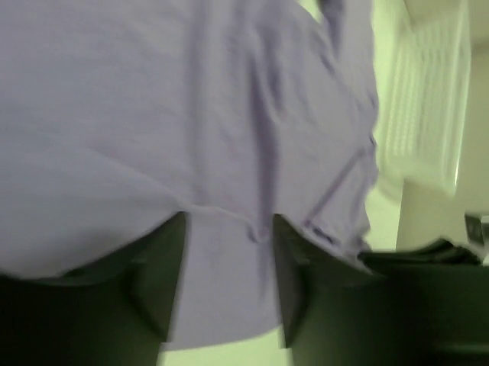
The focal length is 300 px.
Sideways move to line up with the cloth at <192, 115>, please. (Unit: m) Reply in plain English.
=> Probably 0.030 m to the left.
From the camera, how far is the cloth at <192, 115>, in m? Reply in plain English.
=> 0.221 m or so.
